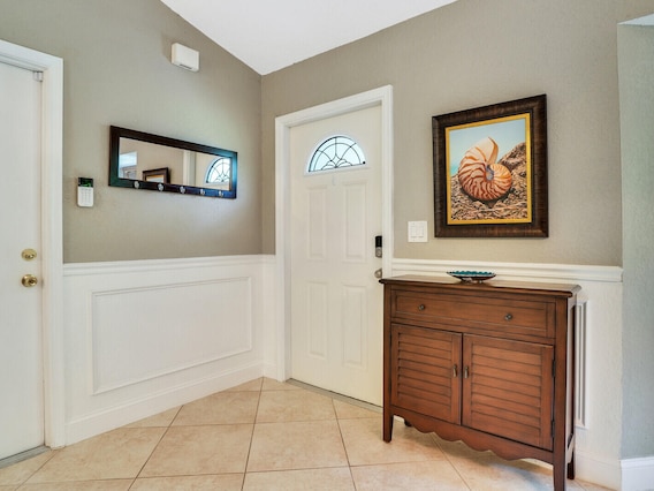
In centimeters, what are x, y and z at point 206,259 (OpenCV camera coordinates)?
(-86, 10, 277)

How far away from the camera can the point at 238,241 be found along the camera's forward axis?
3.00 m

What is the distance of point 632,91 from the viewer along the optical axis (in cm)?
170

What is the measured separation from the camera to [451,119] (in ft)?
7.06

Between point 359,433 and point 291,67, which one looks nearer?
point 359,433

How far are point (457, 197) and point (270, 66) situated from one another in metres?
1.83

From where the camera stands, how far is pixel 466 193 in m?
2.11

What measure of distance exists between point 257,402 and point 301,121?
205cm

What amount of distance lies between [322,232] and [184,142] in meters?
1.14

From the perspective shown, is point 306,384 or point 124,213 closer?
point 124,213

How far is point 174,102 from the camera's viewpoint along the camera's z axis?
2.59 metres

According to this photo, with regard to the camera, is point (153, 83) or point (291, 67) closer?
point (153, 83)

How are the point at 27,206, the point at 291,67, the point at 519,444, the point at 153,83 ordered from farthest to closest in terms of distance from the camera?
the point at 291,67
the point at 153,83
the point at 27,206
the point at 519,444

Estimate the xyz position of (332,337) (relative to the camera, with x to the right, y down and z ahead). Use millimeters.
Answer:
(39, 669, 2816)

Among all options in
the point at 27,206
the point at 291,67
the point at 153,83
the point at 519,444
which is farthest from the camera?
the point at 291,67

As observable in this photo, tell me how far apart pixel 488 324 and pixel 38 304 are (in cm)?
231

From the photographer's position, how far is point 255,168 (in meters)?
3.11

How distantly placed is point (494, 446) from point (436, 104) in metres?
1.80

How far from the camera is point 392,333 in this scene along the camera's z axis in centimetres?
205

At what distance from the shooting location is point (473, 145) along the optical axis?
2086mm

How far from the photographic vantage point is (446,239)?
2208 mm

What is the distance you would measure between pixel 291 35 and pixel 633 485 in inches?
123

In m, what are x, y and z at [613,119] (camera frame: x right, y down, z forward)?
(1.28, -0.56, 1.71)
